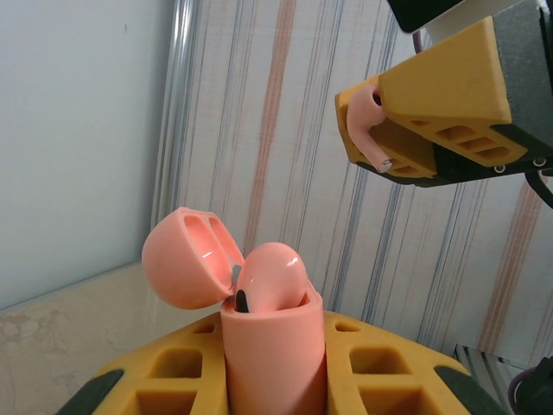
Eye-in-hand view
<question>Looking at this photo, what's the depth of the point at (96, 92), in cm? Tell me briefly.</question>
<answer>The point at (96, 92) appears at a camera distance of 69.6 cm.</answer>
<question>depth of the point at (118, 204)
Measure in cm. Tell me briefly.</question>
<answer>The point at (118, 204) appears at a camera distance of 82.3 cm.</answer>
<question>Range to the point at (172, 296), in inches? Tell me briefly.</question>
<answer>The camera sees the point at (172, 296) at a depth of 3.0 in.</answer>
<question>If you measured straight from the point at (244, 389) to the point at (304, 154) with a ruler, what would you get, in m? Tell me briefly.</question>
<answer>The distance from the point at (244, 389) to the point at (304, 154) is 0.697 m.</answer>
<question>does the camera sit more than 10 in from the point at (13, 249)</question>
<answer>Yes</answer>
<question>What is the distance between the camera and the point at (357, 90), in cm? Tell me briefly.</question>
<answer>The range from the camera to the point at (357, 90) is 13.3 cm.</answer>
